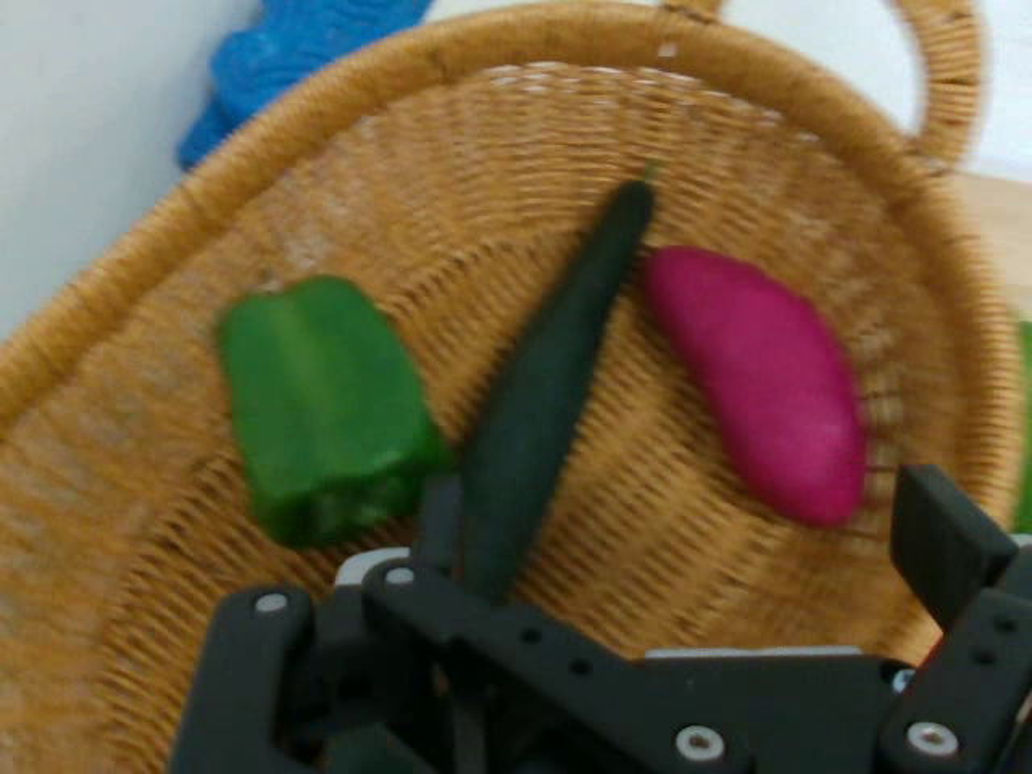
Q1. 7.1 cm of clearance, enough for the purple sweet potato?
A1. Yes.

Q2. How far is the green pepper from me, looking through this camera?
A2. 29.0 cm.

Q3. How far does the purple sweet potato extend at its longest?
A3. 10.1 cm.

Q4. Quick one: depth of the cucumber?
A4. 31.4 cm.

